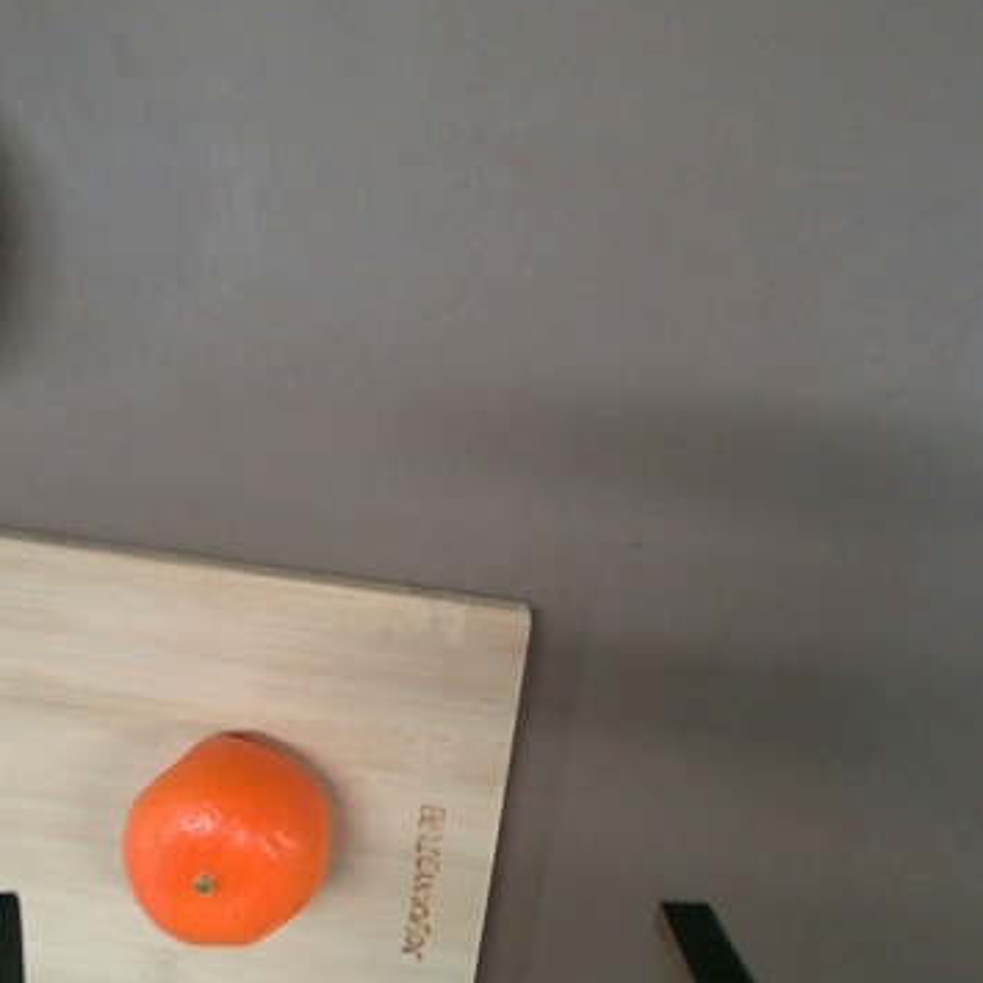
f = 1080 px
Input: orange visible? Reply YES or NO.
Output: YES
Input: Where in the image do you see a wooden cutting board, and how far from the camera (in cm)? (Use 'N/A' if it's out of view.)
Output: (67, 682), 42.3 cm
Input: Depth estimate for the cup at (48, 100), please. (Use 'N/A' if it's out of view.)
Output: N/A
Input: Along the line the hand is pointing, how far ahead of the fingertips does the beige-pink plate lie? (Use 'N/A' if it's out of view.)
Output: N/A
